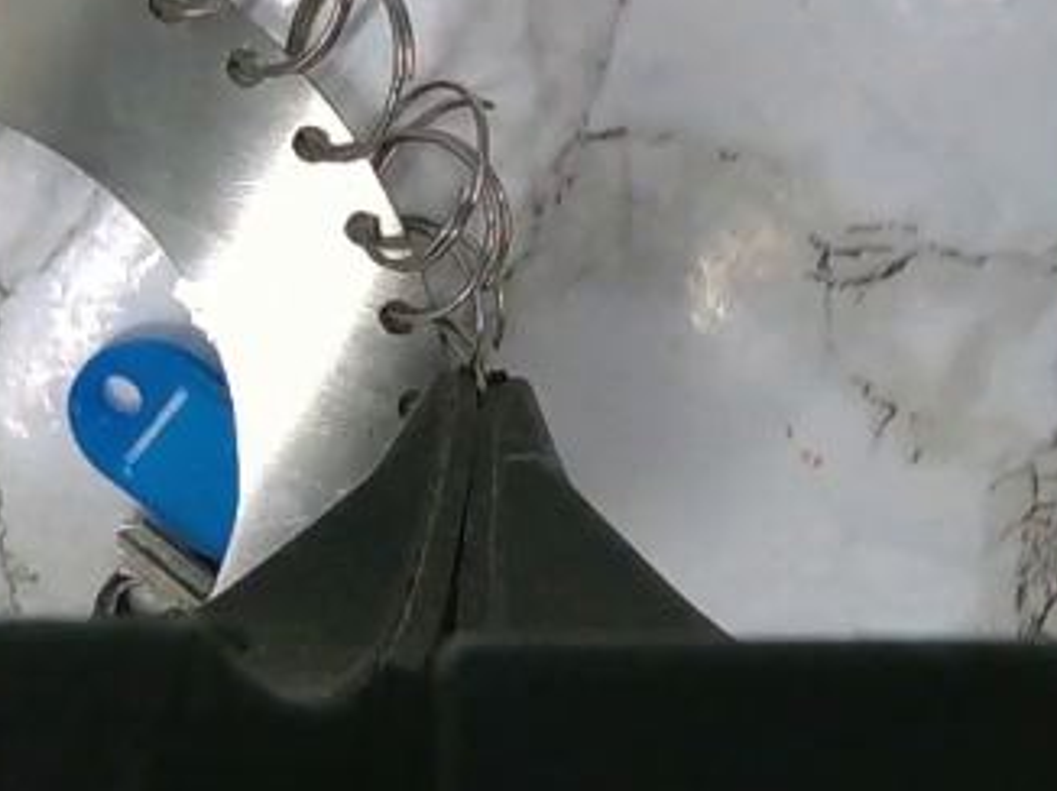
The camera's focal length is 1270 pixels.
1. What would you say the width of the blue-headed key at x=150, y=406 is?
1.0 inches.
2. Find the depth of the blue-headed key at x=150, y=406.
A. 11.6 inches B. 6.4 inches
B.
